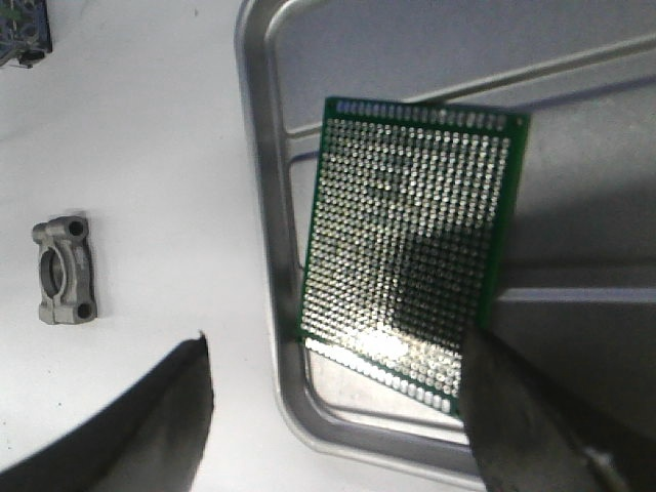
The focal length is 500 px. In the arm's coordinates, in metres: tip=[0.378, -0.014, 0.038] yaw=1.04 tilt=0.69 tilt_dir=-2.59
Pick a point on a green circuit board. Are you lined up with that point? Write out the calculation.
Green circuit board: at (415, 192)
Going straight down, the gripper lands at: (402, 342)
Error right in the image ~ 0.005 m
Error up in the image ~ 0.041 m
Image right, in the arm's axes = (cos(yaw), sin(yaw)) = (cos(1.04), sin(1.04)) = (0.506, 0.862)
Image up, in the arm's axes = (-sin(yaw), cos(yaw)) = (-0.862, 0.506)
Move = error right * image right + error up * image up = 0.005 * (0.506, 0.862) + 0.041 * (-0.862, 0.506) = (-0.033, 0.025) m
Goal = tip + move = (0.378, -0.014) + (-0.033, 0.025) = (0.345, 0.011) m
Length of the move = sqrt((-0.033)**2 + 0.025**2) = 0.041 m
Lined up (within 0.02 m)? 0.041 >= 0.02, so no
